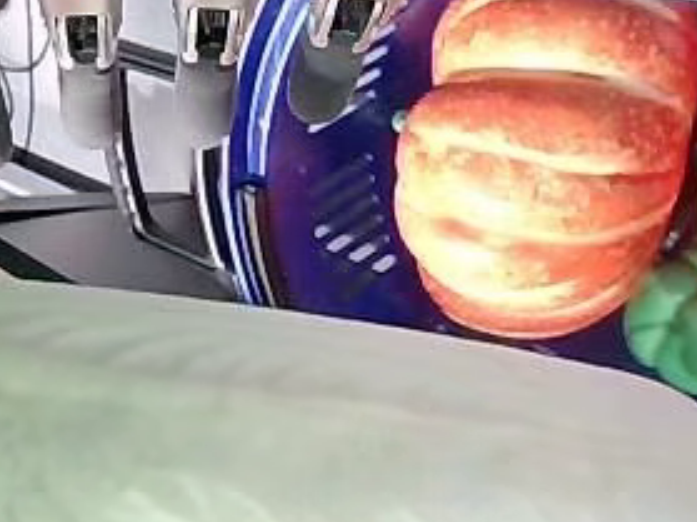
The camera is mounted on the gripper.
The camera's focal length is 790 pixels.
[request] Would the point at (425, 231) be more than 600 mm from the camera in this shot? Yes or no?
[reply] No
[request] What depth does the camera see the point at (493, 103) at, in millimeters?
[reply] It's about 449 mm away.
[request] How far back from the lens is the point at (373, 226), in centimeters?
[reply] 54.3 cm.
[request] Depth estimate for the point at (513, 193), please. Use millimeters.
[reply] It's 442 mm away.
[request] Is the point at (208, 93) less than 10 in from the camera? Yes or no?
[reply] Yes
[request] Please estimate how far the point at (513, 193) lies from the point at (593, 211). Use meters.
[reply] Approximately 0.037 m.
